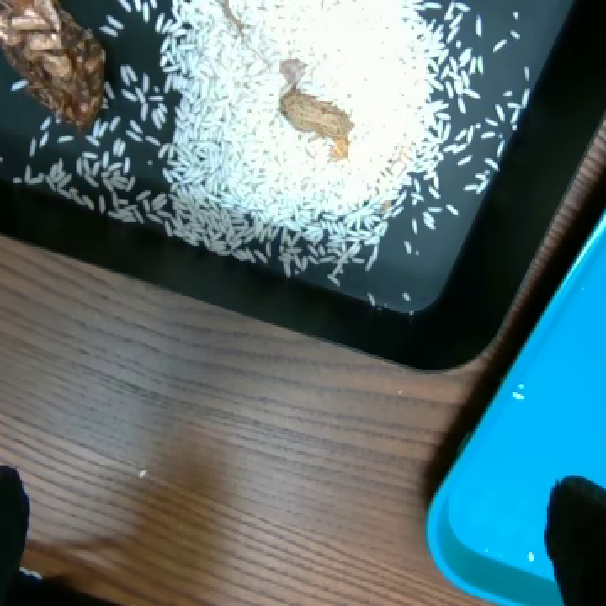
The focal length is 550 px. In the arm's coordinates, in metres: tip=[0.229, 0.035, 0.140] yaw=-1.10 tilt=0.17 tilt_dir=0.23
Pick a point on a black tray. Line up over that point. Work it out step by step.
Black tray: at (431, 334)
Going straight down, the gripper lands at: (274, 299)
Offset right in the image ≈ 0.067 m
Offset up in the image ≈ -0.017 m
Image right, in the arm's axes = (cos(yaw), sin(yaw)) = (cos(-1.10), sin(-1.10)) = (0.454, -0.891)
Image up, in the arm's axes = (-sin(yaw), cos(yaw)) = (0.891, 0.454)
Move = offset right × image right + offset up × image up = 0.067 × (0.454, -0.891) + (-0.017) × (0.891, 0.454) = (0.015, -0.067) m
New position = tip + move = (0.229, 0.035) + (0.015, -0.067) = (0.244, -0.032) m
Length of the move = √(0.015² + (-0.067)²) = 0.069 m
Lined up already (within 0.02 m)? 0.069 ≥ 0.02, so no
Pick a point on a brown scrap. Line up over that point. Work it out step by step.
Brown scrap: at (312, 115)
Going straight down, the gripper lands at: (274, 299)
Offset right in the image ≈ 0.014 m
Offset up in the image ≈ 0.070 m
Image right, in the arm's axes = (cos(yaw), sin(yaw)) = (cos(-1.10), sin(-1.10)) = (0.454, -0.891)
Image up, in the arm's axes = (-sin(yaw), cos(yaw)) = (0.891, 0.454)
Move = offset right × image right + offset up × image up = 0.014 × (0.454, -0.891) + 0.070 × (0.891, 0.454) = (0.069, 0.019) m
New position = tip + move = (0.229, 0.035) + (0.069, 0.019) = (0.298, 0.054) m
Length of the move = √(0.069² + 0.019²) = 0.072 m
Lined up already (within 0.02 m)? 0.072 ≥ 0.02, so no
